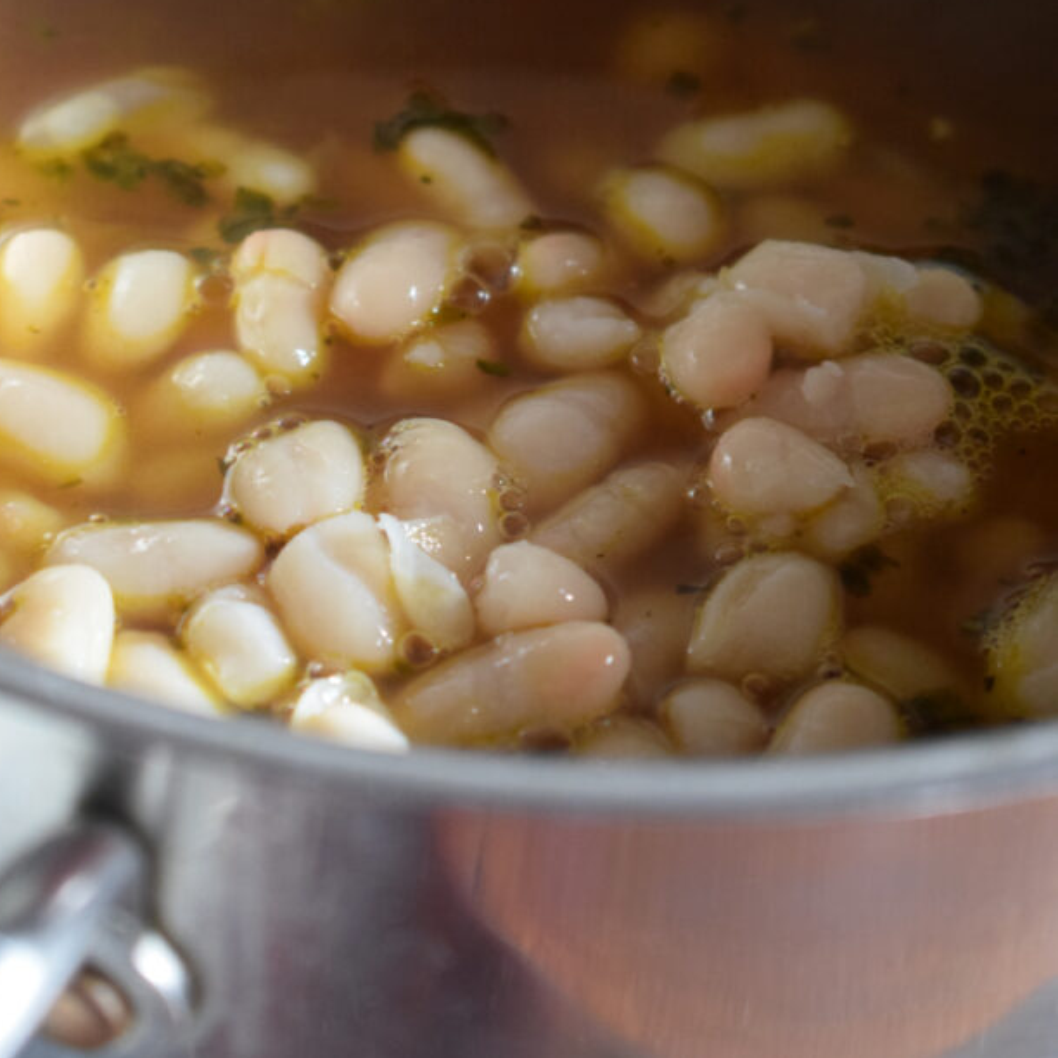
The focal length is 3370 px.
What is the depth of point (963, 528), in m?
0.28
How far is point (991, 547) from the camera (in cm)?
27.5
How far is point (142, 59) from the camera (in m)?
0.32
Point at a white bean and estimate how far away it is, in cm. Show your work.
Pixel: (517, 685)
Opposite edges: (395, 718), (626, 657)
Size in pixels = √((626 − 395)² + (718 − 657)²) = 239 px
Actual size ≈ 1.8 cm
Distance from the camera = focal length × actual size ÷ size in pixels = 3370 × 1.8 ÷ 239 = 25.4 cm
